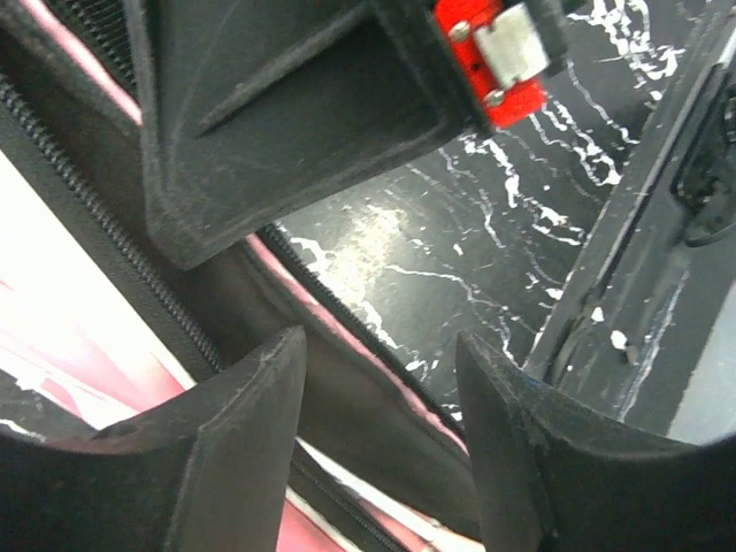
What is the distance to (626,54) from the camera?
0.383 metres

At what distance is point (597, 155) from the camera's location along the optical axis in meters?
0.373

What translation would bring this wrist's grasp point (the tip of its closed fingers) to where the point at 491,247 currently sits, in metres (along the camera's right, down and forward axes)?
(0.082, -0.038, 0.192)

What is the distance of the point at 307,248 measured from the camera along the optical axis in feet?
0.977

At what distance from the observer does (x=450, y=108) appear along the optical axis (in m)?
0.079

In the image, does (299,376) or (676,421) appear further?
(676,421)

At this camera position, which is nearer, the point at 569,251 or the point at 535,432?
the point at 535,432

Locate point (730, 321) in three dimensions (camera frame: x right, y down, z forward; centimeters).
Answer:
(32.0, 4.0, 42.4)

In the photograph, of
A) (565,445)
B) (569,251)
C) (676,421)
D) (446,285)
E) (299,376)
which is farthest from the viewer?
(676,421)

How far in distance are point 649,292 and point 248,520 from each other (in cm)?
39.7

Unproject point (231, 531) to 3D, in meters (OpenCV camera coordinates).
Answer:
(-0.022, 0.041, 0.079)

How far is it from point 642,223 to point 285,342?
1.189 feet

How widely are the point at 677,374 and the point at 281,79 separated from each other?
430mm

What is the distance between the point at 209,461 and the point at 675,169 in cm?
44.8

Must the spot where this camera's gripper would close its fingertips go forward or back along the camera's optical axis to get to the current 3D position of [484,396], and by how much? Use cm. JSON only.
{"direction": "back", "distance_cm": 5.0}

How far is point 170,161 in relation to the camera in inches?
4.22

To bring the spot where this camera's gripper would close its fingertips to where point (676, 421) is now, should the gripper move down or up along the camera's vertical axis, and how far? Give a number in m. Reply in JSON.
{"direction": "down", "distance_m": 0.102}

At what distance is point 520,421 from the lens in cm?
7.9

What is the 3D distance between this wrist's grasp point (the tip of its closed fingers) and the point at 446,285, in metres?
0.187

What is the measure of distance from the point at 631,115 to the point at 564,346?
7.51 inches

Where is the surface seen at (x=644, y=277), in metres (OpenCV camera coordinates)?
(0.224, 0.001, 0.393)

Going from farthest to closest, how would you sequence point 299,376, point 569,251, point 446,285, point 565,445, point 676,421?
point 676,421, point 569,251, point 446,285, point 299,376, point 565,445

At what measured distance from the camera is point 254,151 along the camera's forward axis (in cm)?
10.2

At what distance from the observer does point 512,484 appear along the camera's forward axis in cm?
7.7

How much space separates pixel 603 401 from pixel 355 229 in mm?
239

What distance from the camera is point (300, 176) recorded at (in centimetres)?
10.3

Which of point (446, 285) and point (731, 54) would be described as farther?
point (731, 54)
